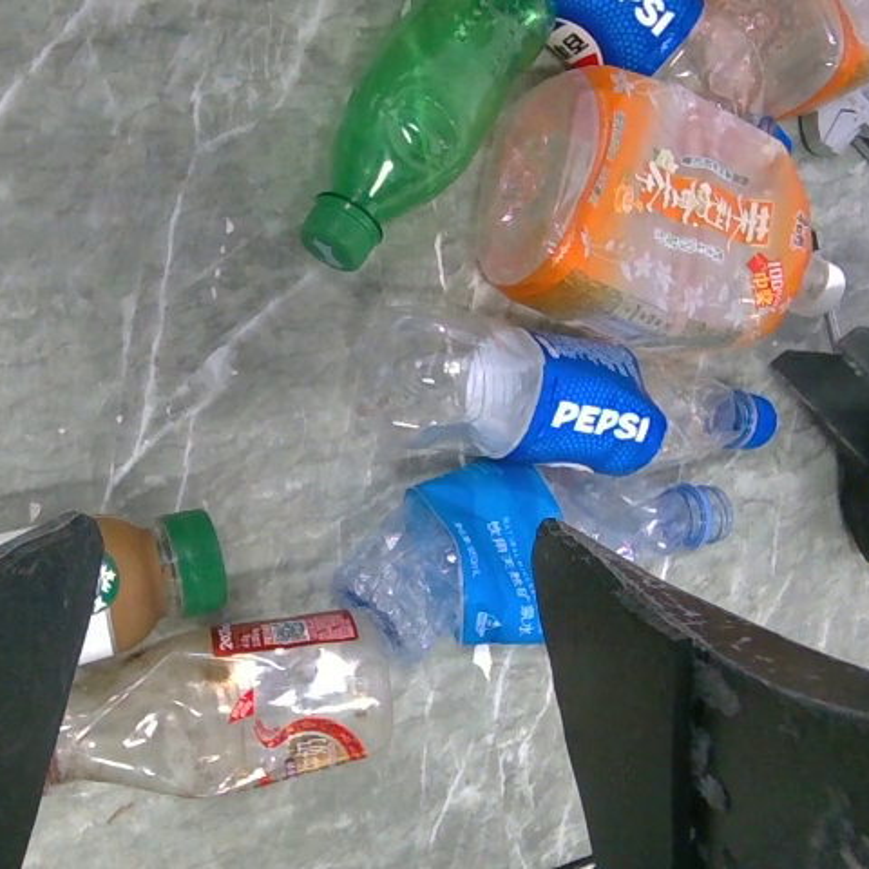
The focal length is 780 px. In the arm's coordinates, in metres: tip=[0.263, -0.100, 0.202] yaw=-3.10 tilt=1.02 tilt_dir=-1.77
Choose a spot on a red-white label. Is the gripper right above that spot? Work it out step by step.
Red-white label: at (248, 638)
Where the gripper would land: (180, 519)
Error right in the picture ≈ 0.026 m
Error up in the picture ≈ -0.044 m
Picture right, in the arm's axes = (cos(yaw), sin(yaw)) = (cos(-3.10), sin(-3.10)) = (-0.999, -0.042)
Picture up, in the arm's axes = (-sin(yaw), cos(yaw)) = (0.042, -0.999)
Move = error right × picture right + error up × picture up = 0.026 × (-0.999, -0.042) + (-0.044) × (0.042, -0.999) = (-0.028, 0.043) m
Target = tip + move = (0.263, -0.100) + (-0.028, 0.043) = (0.235, -0.057) m
Distance to move = √((-0.028)² + 0.043²) = 0.051 m
Lined up (within 0.02 m)? 0.051 ≥ 0.02, so no
